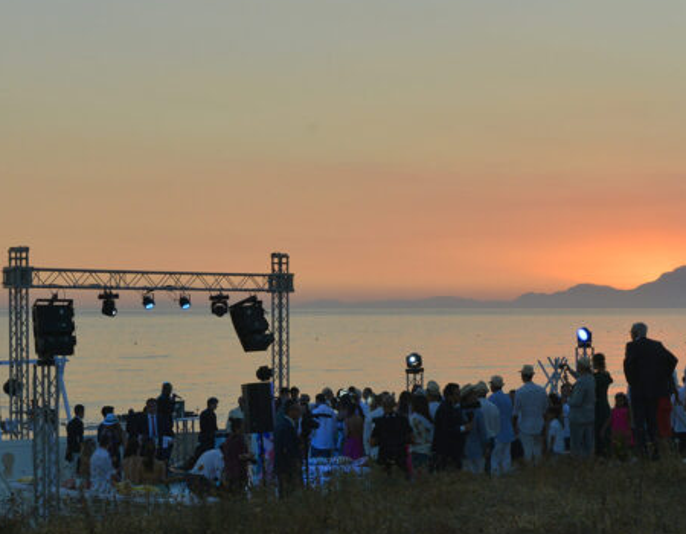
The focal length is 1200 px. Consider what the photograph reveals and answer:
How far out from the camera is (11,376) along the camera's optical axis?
27.2 m

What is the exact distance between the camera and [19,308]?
2588 centimetres

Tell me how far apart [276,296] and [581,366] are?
12.2 meters

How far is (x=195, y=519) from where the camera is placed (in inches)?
466

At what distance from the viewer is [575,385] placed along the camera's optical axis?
52.0 ft

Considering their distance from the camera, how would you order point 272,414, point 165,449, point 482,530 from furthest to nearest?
point 165,449 → point 272,414 → point 482,530

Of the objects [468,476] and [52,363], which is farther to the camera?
[52,363]

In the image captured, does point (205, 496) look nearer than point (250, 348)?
Yes

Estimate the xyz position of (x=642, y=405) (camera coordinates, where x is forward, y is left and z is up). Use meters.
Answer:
(15.43, -3.90, -1.80)

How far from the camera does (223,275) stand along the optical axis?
29.4 metres

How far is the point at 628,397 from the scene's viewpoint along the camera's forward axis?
16.9m

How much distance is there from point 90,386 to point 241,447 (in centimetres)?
5834

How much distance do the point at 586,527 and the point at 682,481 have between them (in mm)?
2562

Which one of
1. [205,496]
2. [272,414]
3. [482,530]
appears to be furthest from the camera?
[272,414]

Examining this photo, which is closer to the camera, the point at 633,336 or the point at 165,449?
the point at 633,336

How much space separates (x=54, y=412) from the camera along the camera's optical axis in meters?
16.6

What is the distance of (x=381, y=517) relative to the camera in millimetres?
11575

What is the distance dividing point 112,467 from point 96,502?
10.8ft

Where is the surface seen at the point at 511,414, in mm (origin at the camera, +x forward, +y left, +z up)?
(17488, -2478, -2169)

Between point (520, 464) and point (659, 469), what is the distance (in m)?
2.53

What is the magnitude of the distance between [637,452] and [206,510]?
6.25 meters

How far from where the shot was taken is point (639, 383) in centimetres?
1518

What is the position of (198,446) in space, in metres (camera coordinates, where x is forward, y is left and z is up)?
(20.47, 2.46, -3.07)
